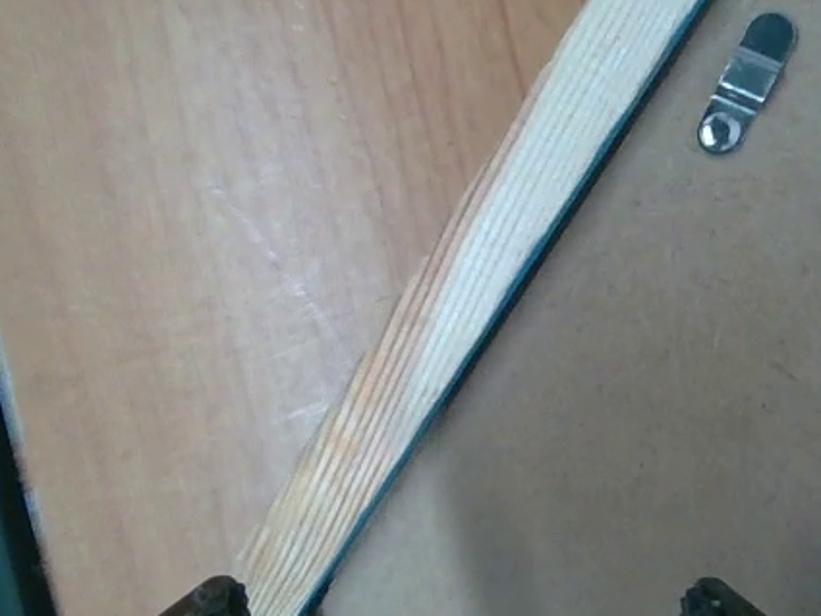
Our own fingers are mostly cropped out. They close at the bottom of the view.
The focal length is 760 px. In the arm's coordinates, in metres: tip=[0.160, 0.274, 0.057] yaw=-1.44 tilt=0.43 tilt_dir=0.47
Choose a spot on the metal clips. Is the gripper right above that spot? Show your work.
Metal clips: pixel (742, 89)
Spot straight below the gripper: (504, 499)
Offset right in the picture ≈ 0.041 m
Offset up in the picture ≈ 0.072 m
Picture right, in the arm's axes = (cos(yaw), sin(yaw)) = (cos(-1.44), sin(-1.44)) = (0.130, -0.991)
Picture up, in the arm's axes = (-sin(yaw), cos(yaw)) = (0.991, 0.130)
Move = offset right × picture right + offset up × picture up = 0.041 × (0.130, -0.991) + 0.072 × (0.991, 0.130) = (0.077, -0.031) m
New position = tip + move = (0.160, 0.274) + (0.077, -0.031) = (0.237, 0.243) m
Distance to move = √(0.077² + (-0.031)²) = 0.083 m
Lined up (within 0.02 m)? 0.083 ≥ 0.02, so no
